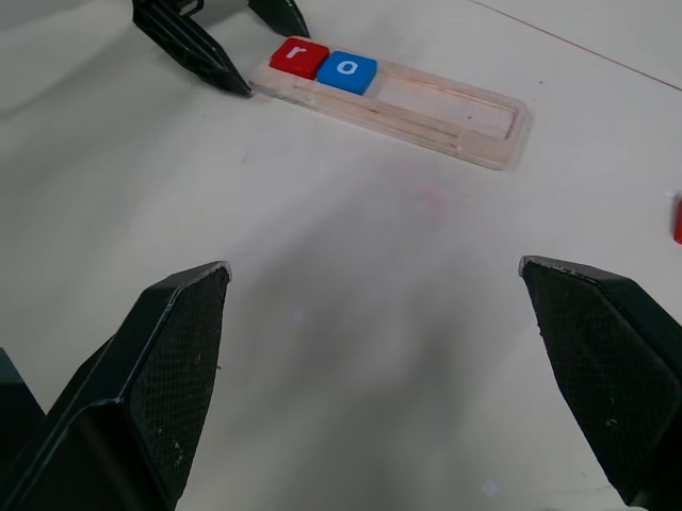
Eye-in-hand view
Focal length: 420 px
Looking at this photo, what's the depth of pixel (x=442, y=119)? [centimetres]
Relative to the camera, pixel (x=442, y=119) sits at a depth of 27.6 cm.

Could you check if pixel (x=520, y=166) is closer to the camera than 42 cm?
Yes

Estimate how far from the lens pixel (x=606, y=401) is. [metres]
The camera is separated from pixel (x=606, y=401) by 0.071 m.

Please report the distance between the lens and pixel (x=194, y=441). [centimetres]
The z-distance from the camera to pixel (x=194, y=441) is 7.7 cm.

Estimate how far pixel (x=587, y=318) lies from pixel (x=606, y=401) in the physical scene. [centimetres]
The vector from pixel (x=606, y=401) to pixel (x=587, y=318) has a length of 1.4 cm.

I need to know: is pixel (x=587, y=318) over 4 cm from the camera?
Yes

